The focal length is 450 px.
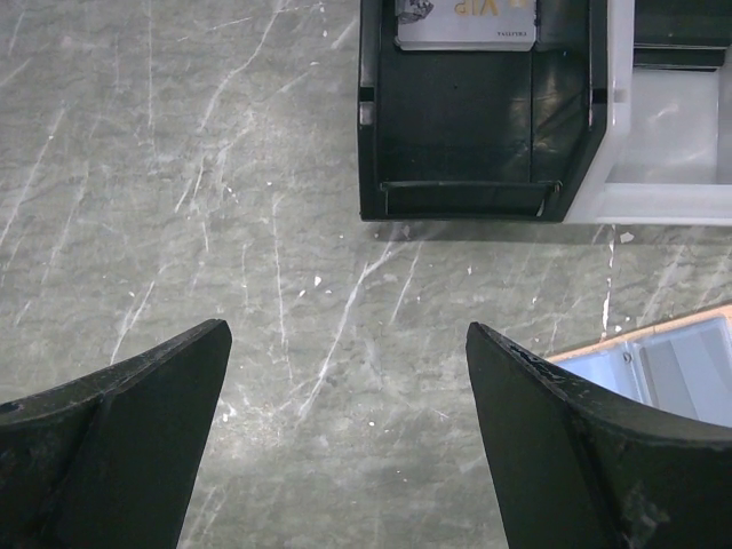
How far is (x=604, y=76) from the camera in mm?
214

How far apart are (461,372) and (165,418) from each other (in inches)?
8.77

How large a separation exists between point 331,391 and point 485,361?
0.178 metres

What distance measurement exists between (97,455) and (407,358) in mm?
231

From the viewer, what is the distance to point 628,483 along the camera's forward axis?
6.7 centimetres

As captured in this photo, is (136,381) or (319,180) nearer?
(136,381)

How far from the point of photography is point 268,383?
0.987 feet

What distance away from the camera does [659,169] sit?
0.287 meters

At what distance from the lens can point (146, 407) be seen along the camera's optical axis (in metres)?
0.098

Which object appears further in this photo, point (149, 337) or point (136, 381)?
point (149, 337)

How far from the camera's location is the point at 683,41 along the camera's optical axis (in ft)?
0.906

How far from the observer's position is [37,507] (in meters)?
0.067

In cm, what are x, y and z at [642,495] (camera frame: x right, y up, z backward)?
(4.0, -3.2, -6.5)

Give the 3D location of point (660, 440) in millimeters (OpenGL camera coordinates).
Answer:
(41, -23, -62)

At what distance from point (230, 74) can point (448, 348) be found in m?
0.232

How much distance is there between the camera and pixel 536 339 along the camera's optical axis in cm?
29.5

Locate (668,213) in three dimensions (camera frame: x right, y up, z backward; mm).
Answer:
(175, 37, -256)

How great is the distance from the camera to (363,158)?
230 mm

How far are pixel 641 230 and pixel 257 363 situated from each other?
26.8 cm

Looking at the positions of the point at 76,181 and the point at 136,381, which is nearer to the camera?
the point at 136,381

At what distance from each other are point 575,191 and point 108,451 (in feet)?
0.801
